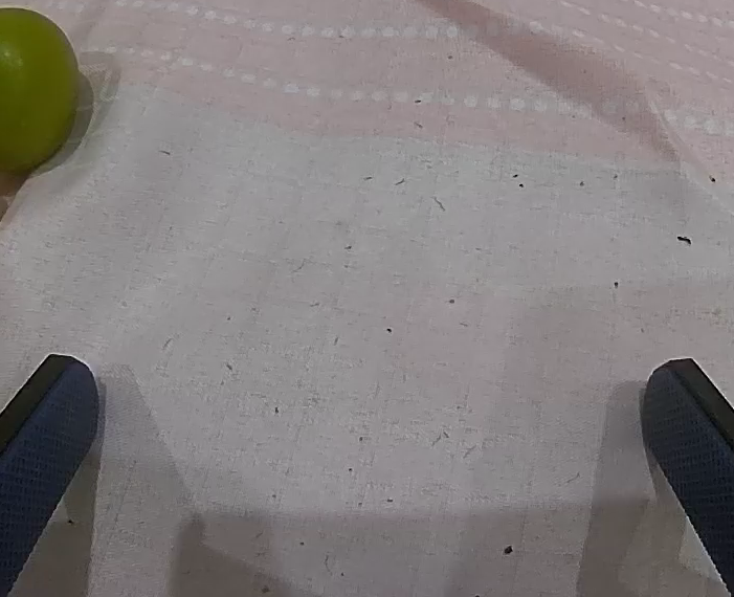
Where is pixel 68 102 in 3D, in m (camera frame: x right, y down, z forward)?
(-0.067, -0.042, 0.129)

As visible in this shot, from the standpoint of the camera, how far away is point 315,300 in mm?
123

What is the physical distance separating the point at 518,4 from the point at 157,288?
111 millimetres

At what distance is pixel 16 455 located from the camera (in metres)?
0.081

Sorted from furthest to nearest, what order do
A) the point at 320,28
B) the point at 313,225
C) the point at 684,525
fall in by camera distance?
the point at 320,28 → the point at 313,225 → the point at 684,525

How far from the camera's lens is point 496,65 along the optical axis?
5.78 inches

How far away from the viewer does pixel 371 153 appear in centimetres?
13.7

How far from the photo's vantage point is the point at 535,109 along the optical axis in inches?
5.58

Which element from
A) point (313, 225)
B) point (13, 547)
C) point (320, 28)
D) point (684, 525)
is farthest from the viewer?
point (320, 28)

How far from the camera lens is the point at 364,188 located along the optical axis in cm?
13.4

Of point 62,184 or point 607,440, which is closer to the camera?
point 607,440

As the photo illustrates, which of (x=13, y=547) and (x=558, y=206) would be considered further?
(x=558, y=206)

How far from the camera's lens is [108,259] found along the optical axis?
126 mm

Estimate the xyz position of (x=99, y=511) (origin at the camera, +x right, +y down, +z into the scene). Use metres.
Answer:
(-0.047, 0.040, 0.105)

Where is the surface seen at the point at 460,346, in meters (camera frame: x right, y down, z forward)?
(0.017, 0.009, 0.119)

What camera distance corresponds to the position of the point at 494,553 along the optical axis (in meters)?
0.103

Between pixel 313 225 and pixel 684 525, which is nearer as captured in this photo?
pixel 684 525

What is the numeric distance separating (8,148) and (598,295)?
0.418 feet

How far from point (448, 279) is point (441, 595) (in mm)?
60

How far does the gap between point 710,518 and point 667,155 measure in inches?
3.42

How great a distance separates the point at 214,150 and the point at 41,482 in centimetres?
8.1

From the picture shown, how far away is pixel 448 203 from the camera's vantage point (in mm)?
132

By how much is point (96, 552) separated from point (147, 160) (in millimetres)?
84
